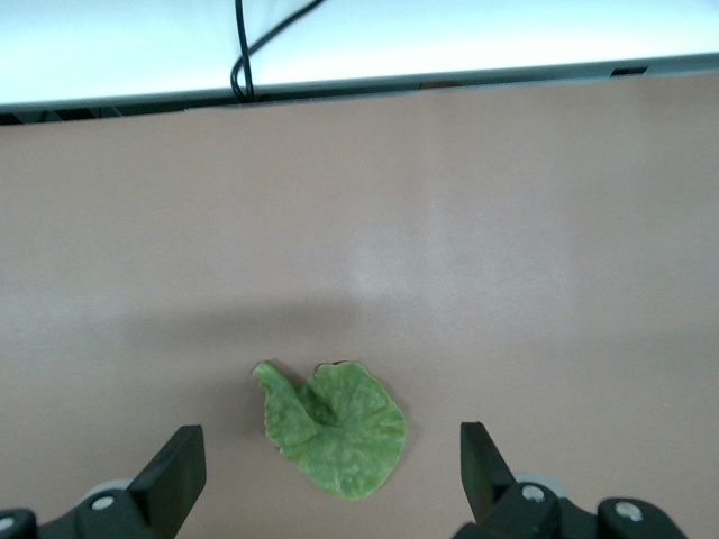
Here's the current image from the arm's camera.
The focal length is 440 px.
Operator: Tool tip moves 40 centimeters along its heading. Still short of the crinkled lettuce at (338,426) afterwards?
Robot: no
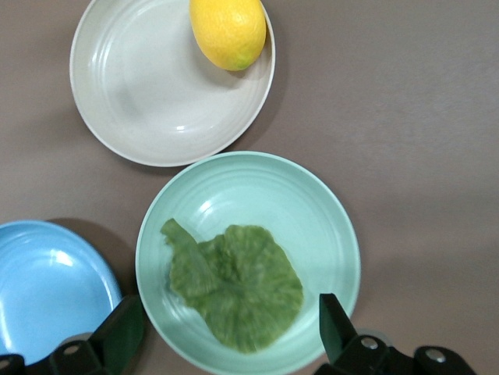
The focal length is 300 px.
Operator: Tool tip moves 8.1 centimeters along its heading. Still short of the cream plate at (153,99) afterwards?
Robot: yes
